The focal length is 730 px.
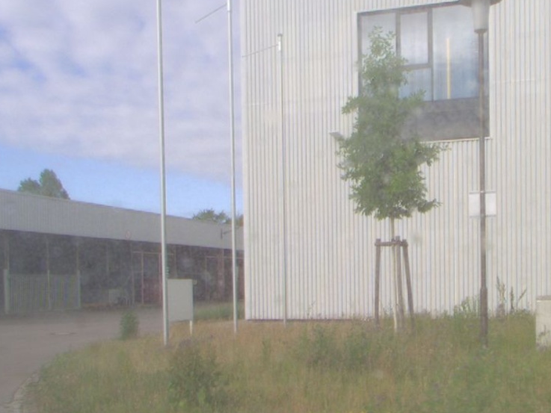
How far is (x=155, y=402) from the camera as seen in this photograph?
852 cm

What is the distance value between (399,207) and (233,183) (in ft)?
17.4

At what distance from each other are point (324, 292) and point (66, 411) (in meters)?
16.5

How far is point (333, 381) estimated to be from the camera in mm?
9551

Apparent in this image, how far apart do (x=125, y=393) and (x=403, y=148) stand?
25.6 feet

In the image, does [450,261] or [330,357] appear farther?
[450,261]

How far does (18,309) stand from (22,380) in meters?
25.5

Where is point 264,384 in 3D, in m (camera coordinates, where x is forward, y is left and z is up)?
(9.06, 0.14, -2.14)

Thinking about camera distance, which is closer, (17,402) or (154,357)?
(17,402)

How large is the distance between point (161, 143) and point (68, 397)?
7063 mm

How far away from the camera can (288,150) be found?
83.0ft

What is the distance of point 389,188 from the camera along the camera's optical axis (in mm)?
13810

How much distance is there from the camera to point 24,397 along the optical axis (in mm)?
10229

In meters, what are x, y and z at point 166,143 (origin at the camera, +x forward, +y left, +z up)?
(15.56, 2.19, 1.20)

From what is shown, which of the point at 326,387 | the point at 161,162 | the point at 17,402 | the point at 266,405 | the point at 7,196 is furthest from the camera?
the point at 7,196

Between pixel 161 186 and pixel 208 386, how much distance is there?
8054 mm

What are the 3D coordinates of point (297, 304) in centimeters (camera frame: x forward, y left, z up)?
(2471, -74, -317)

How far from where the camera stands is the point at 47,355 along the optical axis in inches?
625

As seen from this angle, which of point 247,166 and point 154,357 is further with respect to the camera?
point 247,166

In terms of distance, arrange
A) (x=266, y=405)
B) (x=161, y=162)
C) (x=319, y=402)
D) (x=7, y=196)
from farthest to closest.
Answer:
1. (x=7, y=196)
2. (x=161, y=162)
3. (x=319, y=402)
4. (x=266, y=405)

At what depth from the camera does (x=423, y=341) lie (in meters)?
11.9

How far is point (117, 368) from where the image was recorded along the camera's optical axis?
11.4 m

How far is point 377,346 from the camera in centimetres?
1115
